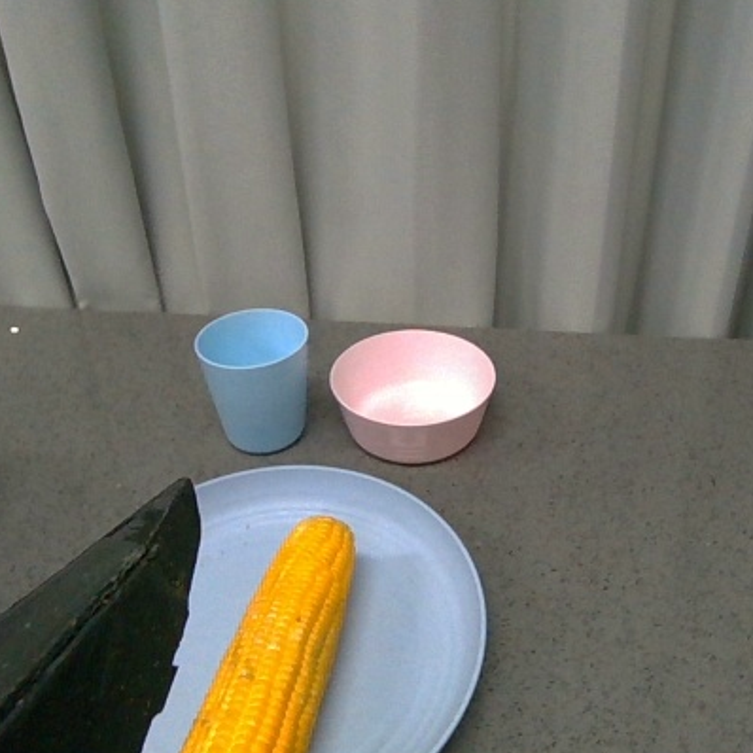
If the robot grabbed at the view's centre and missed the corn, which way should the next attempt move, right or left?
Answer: Left
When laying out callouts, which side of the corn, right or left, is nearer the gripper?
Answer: Right
